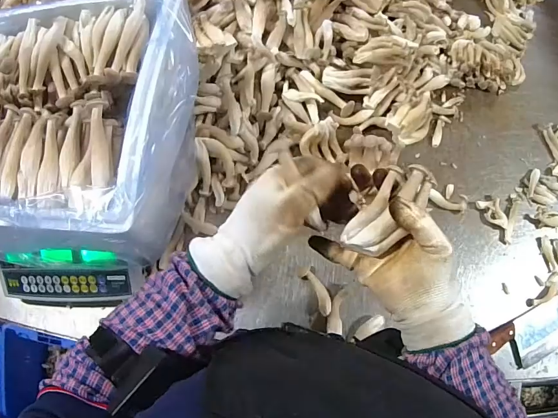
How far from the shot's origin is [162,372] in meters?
0.280

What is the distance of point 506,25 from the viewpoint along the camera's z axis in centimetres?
72.1

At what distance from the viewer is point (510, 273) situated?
62.0cm

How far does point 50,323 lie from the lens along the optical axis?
22.77 inches

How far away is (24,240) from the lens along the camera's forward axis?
1.730ft

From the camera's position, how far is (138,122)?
0.384 m

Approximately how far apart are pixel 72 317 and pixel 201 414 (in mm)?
492

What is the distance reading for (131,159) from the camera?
37.6cm

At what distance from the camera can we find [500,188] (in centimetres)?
65.8

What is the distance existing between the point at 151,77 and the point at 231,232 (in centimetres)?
20.0

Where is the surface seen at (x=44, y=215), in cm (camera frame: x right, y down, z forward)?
(-23.6, 0.2, 34.9)

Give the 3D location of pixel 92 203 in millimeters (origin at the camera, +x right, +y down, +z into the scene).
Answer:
(-179, -7, 350)

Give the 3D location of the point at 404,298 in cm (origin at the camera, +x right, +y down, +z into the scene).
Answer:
(11.3, 8.1, 34.3)

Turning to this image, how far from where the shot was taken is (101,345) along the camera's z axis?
30.7 centimetres
